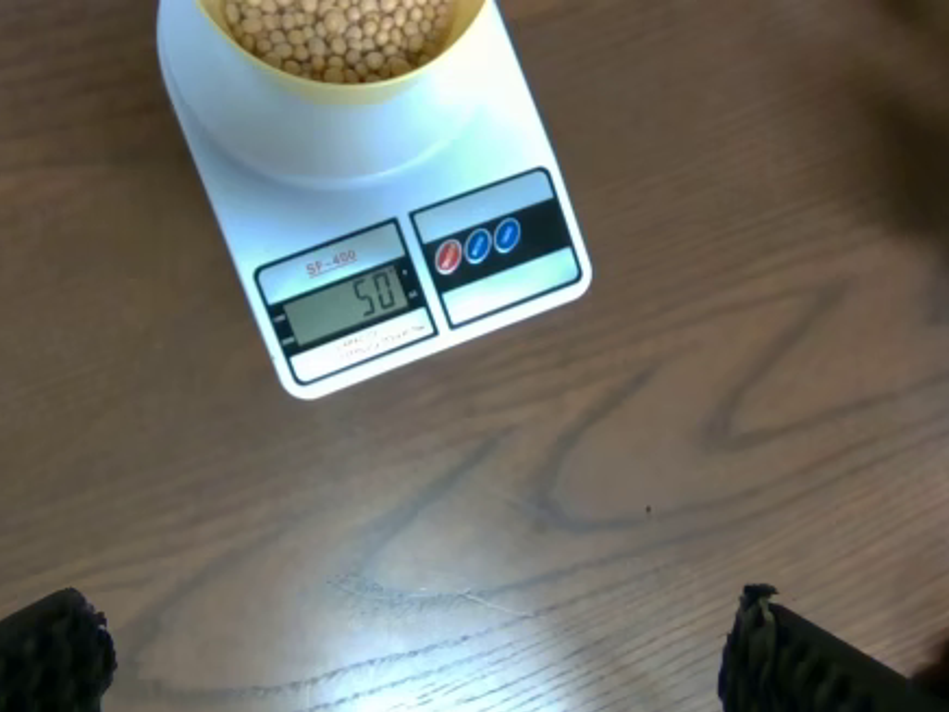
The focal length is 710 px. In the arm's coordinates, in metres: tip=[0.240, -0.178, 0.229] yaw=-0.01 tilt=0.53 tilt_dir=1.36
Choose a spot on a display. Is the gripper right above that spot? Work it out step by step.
Display: at (366, 297)
Going straight down, the gripper lands at: (359, 496)
Error right in the image: about 0.001 m
Error up in the image: about 0.089 m
Image right, in the arm's axes = (cos(yaw), sin(yaw)) = (cos(-0.01), sin(-0.01)) = (1.000, -0.010)
Image up, in the arm's axes = (-sin(yaw), cos(yaw)) = (0.010, 1.000)
Move = error right * image right + error up * image up = 0.001 * (1.000, -0.010) + 0.089 * (0.010, 1.000) = (0.002, 0.089) m
New position = tip + move = (0.240, -0.178) + (0.002, 0.089) = (0.242, -0.089) m
Length of the move = sqrt(0.002^2 + 0.089^2) = 0.089 m
Lined up (within 0.02 m)? 0.089 >= 0.02, so no
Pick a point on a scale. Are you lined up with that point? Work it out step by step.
Scale: at (397, 216)
Going straight down, the gripper lands at: (359, 496)
Error right in the image: about 0.014 m
Error up in the image: about 0.124 m
Image right, in the arm's axes = (cos(yaw), sin(yaw)) = (cos(-0.01), sin(-0.01)) = (1.000, -0.010)
Image up, in the arm's axes = (-sin(yaw), cos(yaw)) = (0.010, 1.000)
Move = error right * image right + error up * image up = 0.014 * (1.000, -0.010) + 0.124 * (0.010, 1.000) = (0.015, 0.124) m
New position = tip + move = (0.240, -0.178) + (0.015, 0.124) = (0.255, -0.054) m
Length of the move = sqrt(0.015^2 + 0.124^2) = 0.125 m
Lined up (within 0.02 m)? 0.125 >= 0.02, so no
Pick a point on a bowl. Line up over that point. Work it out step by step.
Bowl: at (318, 90)
Going straight down, the gripper lands at: (359, 496)
Error right in the image: about -0.020 m
Error up in the image: about 0.153 m
Image right, in the arm's axes = (cos(yaw), sin(yaw)) = (cos(-0.01), sin(-0.01)) = (1.000, -0.010)
Image up, in the arm's axes = (-sin(yaw), cos(yaw)) = (0.010, 1.000)
Move = error right * image right + error up * image up = -0.020 * (1.000, -0.010) + 0.153 * (0.010, 1.000) = (-0.018, 0.153) m
New position = tip + move = (0.240, -0.178) + (-0.018, 0.153) = (0.222, -0.025) m
Length of the move = sqrt((-0.018)^2 + 0.153^2) = 0.154 m
Lined up before the move (within 0.02 m)? 0.154 >= 0.02, so no
